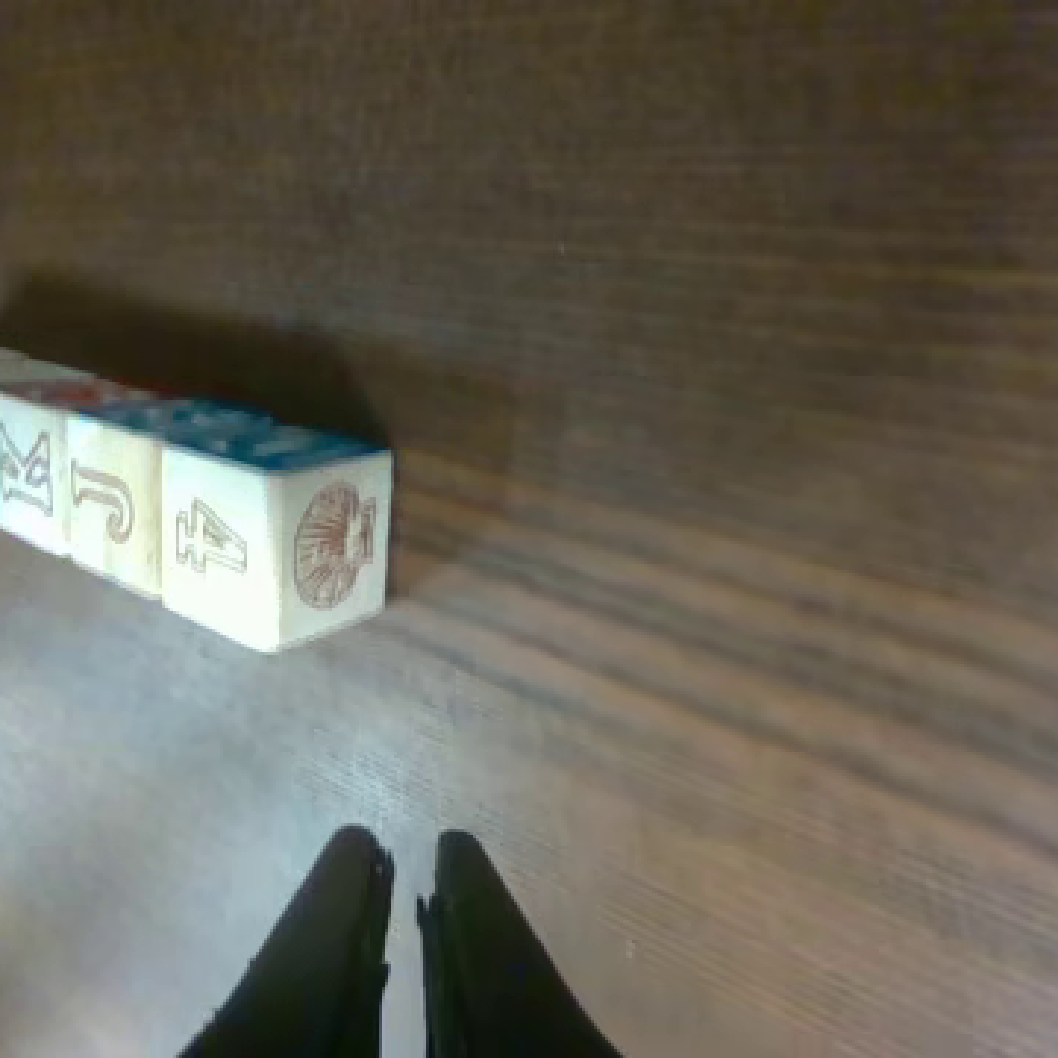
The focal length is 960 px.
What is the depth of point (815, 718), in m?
0.13
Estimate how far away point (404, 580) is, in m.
0.17
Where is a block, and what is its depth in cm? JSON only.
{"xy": [274, 489], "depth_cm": 15.0}
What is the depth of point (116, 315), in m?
0.22
